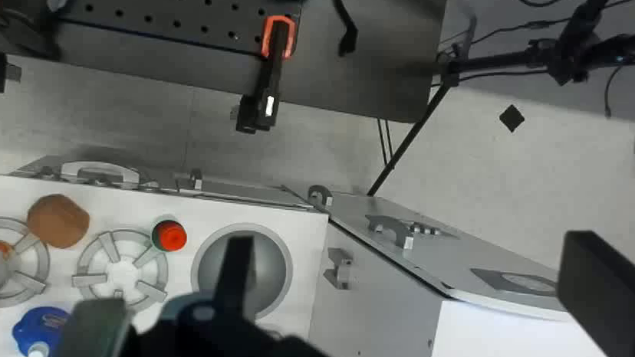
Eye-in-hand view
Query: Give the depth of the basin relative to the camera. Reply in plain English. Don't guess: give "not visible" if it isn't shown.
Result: It's roughly 90.4 cm from the lens.
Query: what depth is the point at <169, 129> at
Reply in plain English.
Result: 133.2 cm or so.
